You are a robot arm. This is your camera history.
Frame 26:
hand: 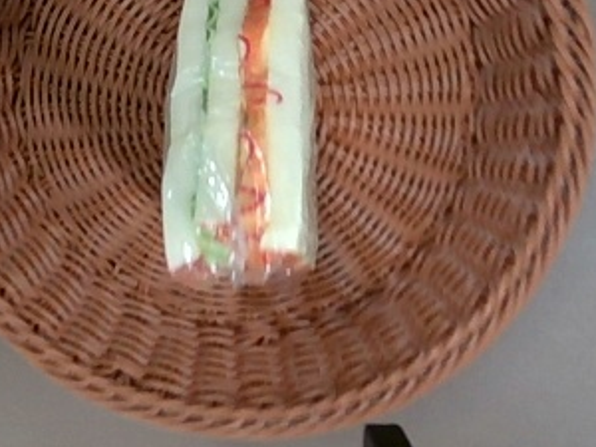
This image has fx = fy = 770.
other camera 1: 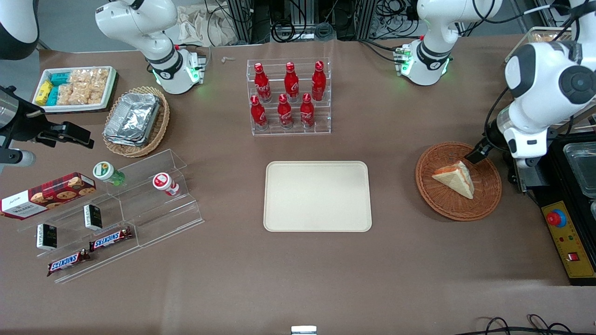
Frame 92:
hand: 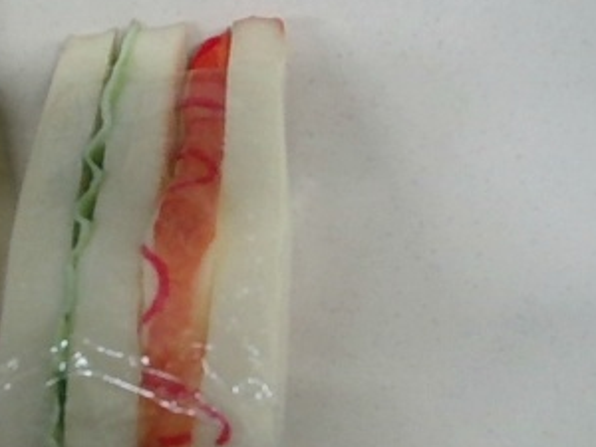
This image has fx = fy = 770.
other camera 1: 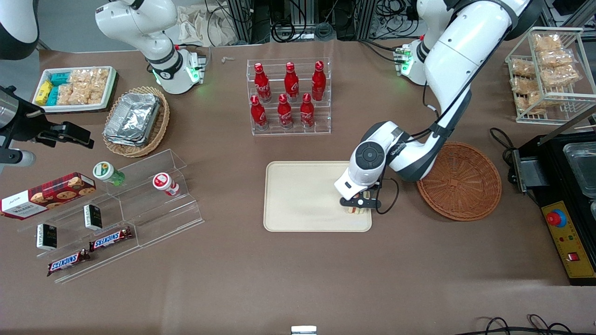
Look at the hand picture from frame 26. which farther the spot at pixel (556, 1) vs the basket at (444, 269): the basket at (444, 269)
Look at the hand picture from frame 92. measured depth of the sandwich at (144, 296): 0.121 m
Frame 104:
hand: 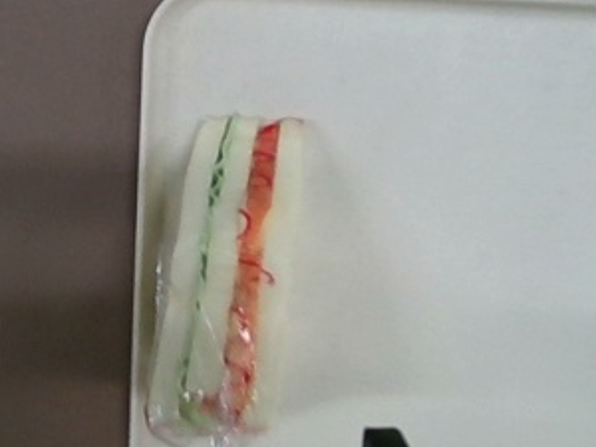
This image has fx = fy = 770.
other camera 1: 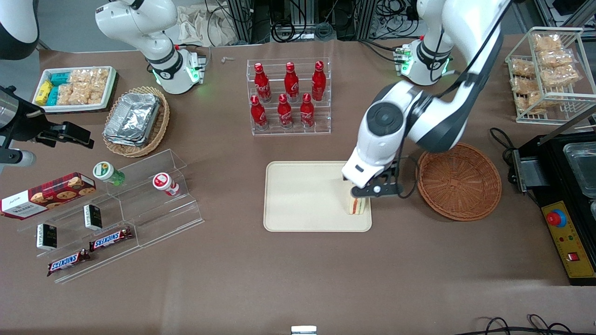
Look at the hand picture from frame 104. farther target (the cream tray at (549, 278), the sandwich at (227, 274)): the cream tray
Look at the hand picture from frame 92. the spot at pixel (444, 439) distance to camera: 0.204 m
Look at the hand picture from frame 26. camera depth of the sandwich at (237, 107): 0.275 m
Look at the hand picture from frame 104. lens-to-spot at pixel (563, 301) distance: 0.388 m
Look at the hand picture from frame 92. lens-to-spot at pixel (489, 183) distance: 0.184 m
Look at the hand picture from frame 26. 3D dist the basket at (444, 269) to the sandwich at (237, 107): 0.140 m
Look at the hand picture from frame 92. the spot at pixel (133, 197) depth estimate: 0.129 m
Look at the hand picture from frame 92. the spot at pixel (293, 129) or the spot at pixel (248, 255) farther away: the spot at pixel (293, 129)
